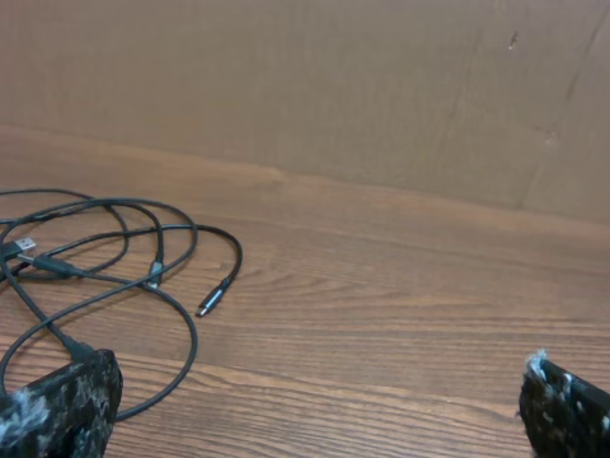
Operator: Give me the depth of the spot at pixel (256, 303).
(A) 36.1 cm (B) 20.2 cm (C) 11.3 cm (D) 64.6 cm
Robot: (A) 36.1 cm
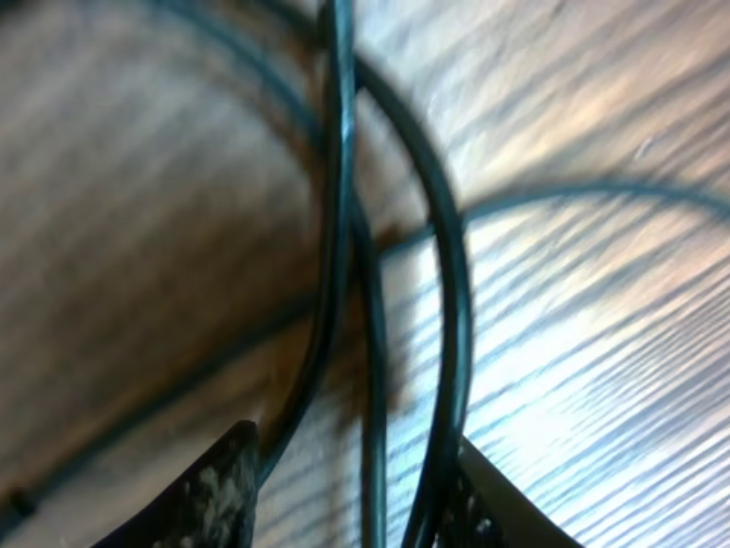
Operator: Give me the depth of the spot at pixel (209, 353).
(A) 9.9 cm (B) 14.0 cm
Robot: (A) 9.9 cm
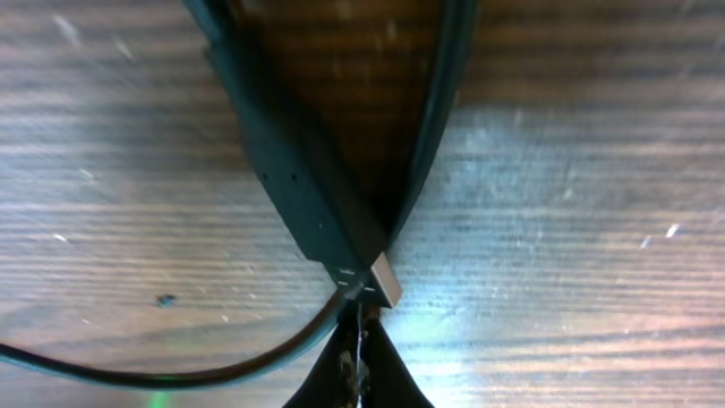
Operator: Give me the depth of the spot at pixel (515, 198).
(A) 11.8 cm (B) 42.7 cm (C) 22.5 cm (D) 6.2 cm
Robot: (D) 6.2 cm
